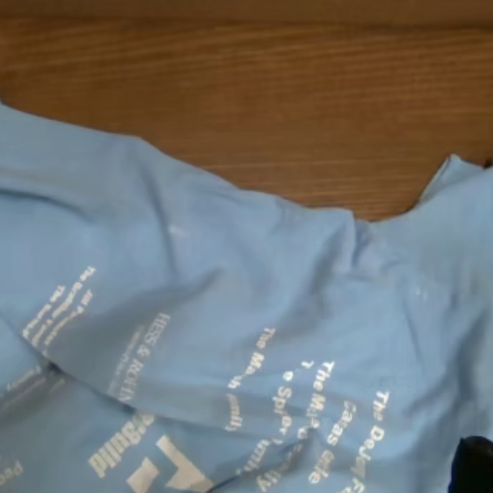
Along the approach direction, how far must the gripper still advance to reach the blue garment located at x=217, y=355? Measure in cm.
18.4cm.
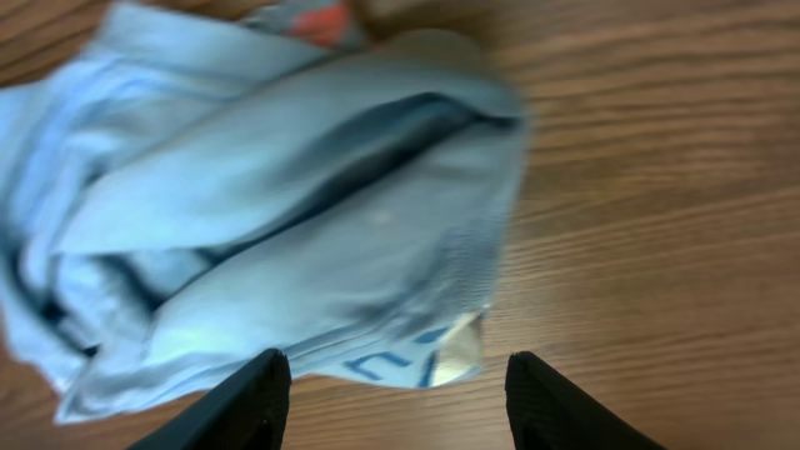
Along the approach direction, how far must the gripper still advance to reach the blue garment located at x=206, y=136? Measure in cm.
7.5cm.
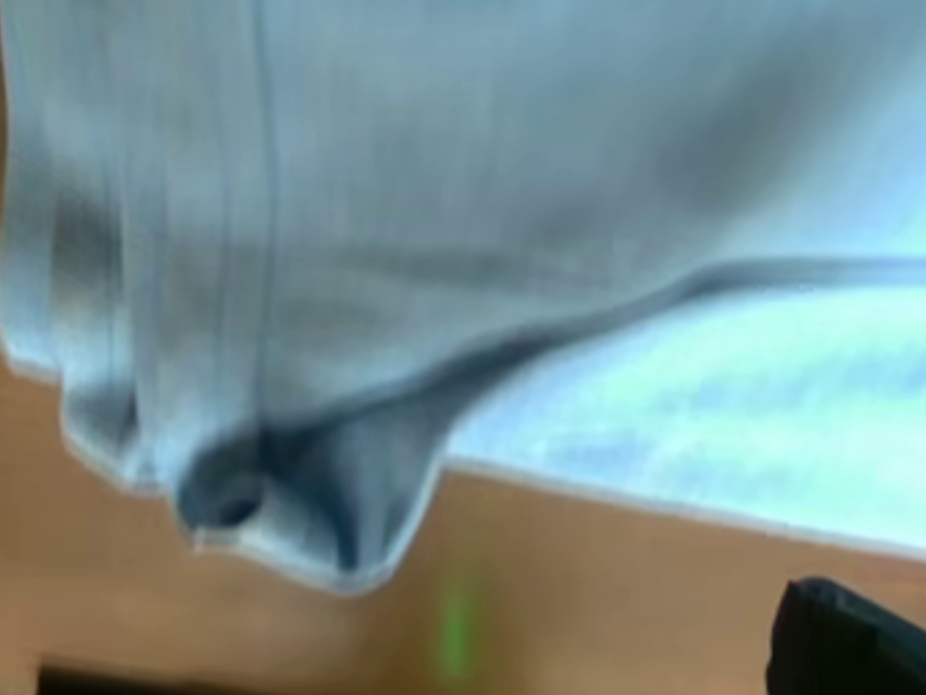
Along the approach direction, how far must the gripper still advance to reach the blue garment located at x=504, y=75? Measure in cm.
4.9cm.
